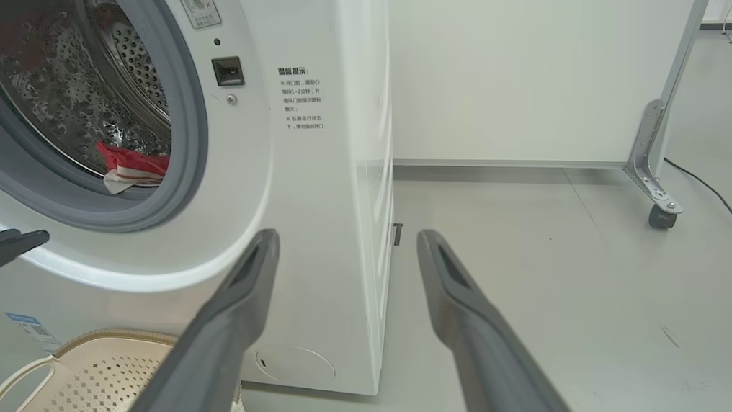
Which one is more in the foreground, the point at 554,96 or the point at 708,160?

Closer: the point at 554,96

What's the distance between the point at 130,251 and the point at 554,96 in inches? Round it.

Straight line: 34 in.

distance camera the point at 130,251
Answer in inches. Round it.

It's roughly 15 in from the lens.

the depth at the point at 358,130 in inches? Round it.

I'd say 11 in.

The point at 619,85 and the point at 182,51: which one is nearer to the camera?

The point at 182,51, it seems.

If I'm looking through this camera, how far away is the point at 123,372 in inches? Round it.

I'd say 18 in.

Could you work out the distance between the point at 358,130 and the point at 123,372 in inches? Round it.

Roughly 20 in.

